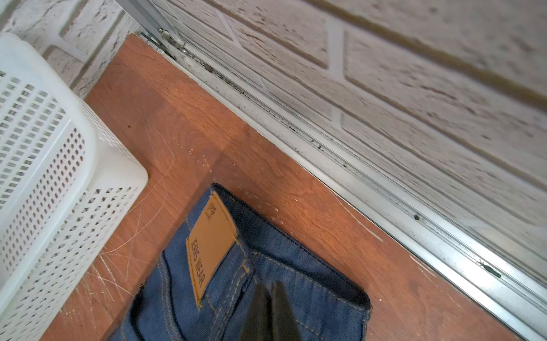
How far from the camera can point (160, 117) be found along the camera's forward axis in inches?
12.06

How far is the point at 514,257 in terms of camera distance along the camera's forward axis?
20.7 cm

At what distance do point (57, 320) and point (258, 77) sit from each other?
0.41 metres

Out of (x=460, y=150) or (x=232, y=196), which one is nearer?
(x=460, y=150)

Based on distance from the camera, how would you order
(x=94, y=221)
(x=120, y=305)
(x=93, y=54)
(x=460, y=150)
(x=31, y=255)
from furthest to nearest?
(x=93, y=54) → (x=120, y=305) → (x=94, y=221) → (x=31, y=255) → (x=460, y=150)

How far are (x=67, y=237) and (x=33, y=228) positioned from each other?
0.654 ft

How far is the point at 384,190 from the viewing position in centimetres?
26.3

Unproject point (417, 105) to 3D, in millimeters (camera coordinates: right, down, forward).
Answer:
(74, -32, 115)

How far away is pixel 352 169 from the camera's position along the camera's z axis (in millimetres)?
279

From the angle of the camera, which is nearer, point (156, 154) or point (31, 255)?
point (31, 255)

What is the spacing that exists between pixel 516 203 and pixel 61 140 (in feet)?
1.74

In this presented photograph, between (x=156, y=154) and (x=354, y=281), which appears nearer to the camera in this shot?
(x=354, y=281)

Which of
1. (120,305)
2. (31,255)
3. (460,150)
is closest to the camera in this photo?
(460,150)

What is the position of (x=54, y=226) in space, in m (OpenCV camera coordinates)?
(-0.186, 0.045, 0.181)

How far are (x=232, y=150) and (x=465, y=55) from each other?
223mm

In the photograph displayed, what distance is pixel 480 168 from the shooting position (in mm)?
126

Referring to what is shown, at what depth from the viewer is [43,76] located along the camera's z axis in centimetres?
22.2

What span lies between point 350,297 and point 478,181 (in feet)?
0.44

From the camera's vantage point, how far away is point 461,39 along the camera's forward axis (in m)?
0.07

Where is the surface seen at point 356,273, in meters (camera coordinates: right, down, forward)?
(0.077, 0.090, 0.207)

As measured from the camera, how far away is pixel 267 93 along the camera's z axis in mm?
316

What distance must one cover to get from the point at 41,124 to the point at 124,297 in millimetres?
281

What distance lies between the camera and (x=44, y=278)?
224 mm
